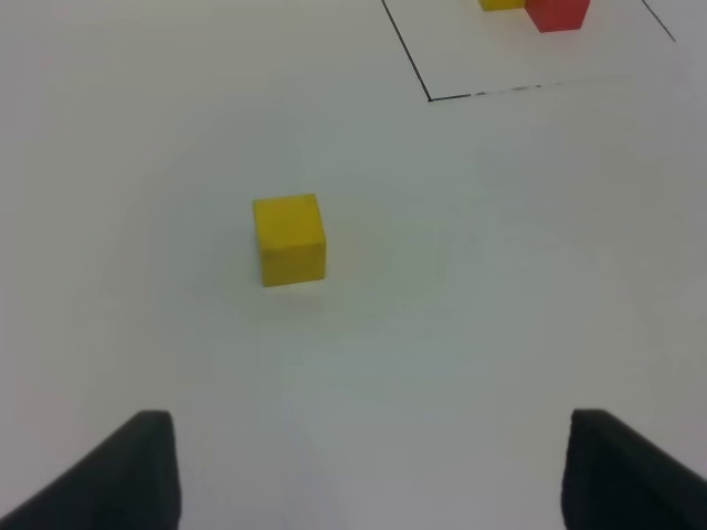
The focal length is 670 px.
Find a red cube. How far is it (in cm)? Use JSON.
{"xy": [554, 16], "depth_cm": 59.9}
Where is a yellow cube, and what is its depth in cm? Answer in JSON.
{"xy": [288, 221], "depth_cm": 40.9}
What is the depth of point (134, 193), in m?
0.476
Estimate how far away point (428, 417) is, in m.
0.381
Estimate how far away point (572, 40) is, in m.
0.601
